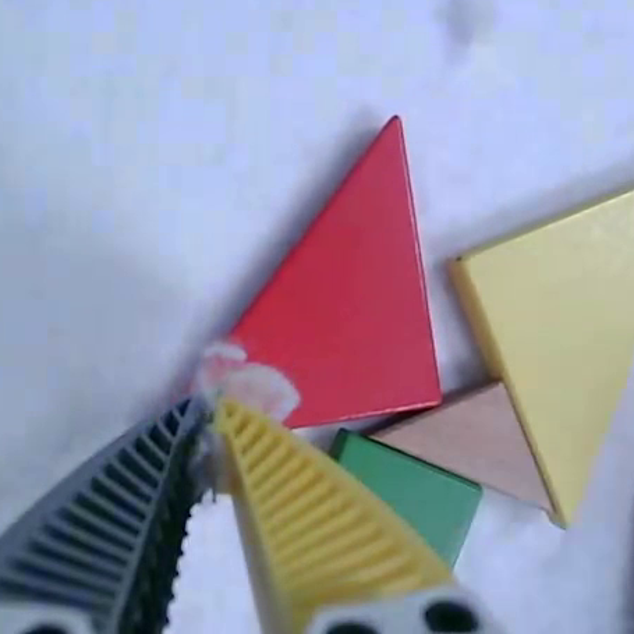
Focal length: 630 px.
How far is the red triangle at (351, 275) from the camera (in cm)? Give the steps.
Real size ≈ 3.7 cm
Opposite edges: (261, 289), (422, 265)
Size in the image = √((422 − 261)² + (289 − 265)²) = 163 px
Depth = focal length × real size / size in the image = 630 × 3.7 / 163 = 14.3 cm
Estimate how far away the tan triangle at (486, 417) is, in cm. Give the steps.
Real size ≈ 2.3 cm
Opposite edges: (462, 474), (501, 382)
Size in the image = √((501 − 462)² + (474 − 382)²) = 100 px
Depth = focal length × real size / size in the image = 630 × 2.3 / 100 = 14.5 cm
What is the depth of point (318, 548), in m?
0.089
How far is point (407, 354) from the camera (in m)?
0.142
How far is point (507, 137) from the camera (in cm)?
15.4
